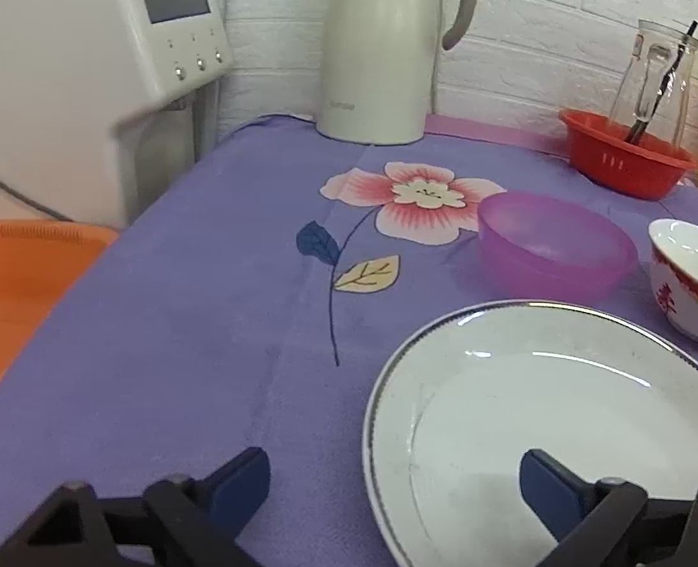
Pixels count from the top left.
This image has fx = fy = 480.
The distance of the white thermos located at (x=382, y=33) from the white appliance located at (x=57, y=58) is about 33.8cm.
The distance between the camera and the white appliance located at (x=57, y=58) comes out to 38.0cm.
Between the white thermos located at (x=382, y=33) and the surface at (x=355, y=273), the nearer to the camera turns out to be the surface at (x=355, y=273).
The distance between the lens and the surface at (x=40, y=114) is 41.4cm.
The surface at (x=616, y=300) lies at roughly 27.5cm from the camera.
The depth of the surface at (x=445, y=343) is 19.4cm.
